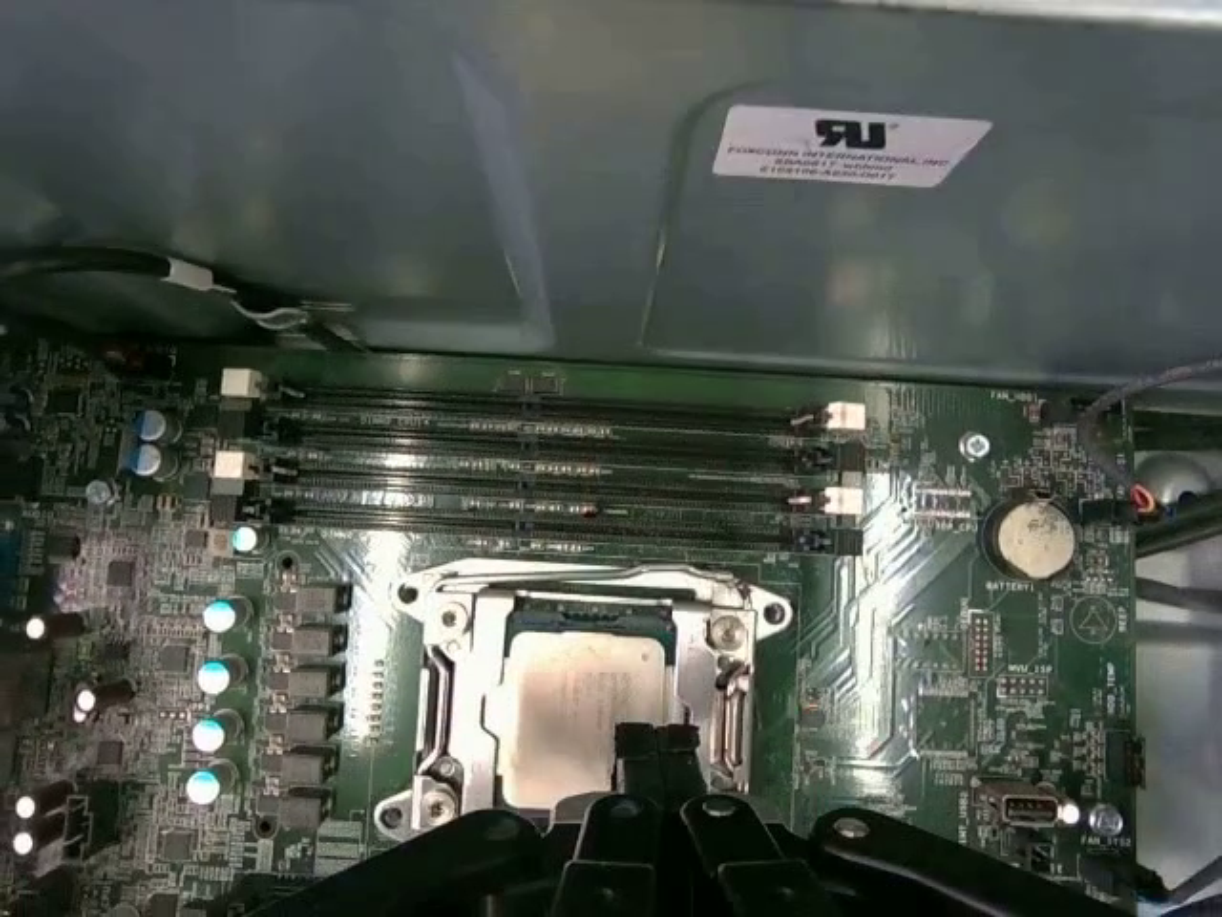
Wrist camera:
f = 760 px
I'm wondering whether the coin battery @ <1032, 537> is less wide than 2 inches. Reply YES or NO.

YES

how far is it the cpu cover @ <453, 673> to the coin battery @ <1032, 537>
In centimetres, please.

15.1 centimetres

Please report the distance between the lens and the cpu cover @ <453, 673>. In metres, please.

0.188 metres

